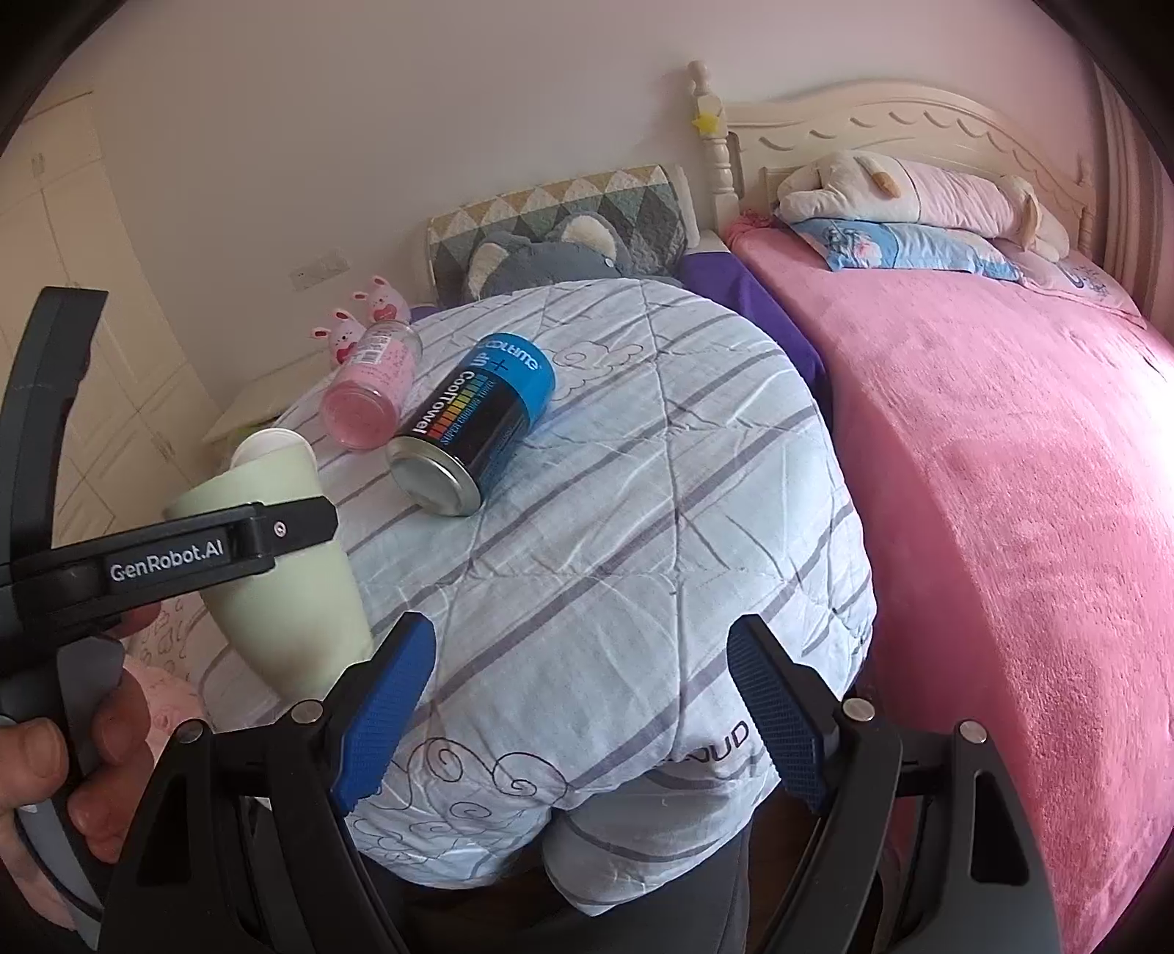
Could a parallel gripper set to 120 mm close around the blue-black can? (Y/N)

Y

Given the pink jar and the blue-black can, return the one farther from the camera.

the pink jar

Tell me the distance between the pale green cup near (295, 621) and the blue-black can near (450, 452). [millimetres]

around 114 mm

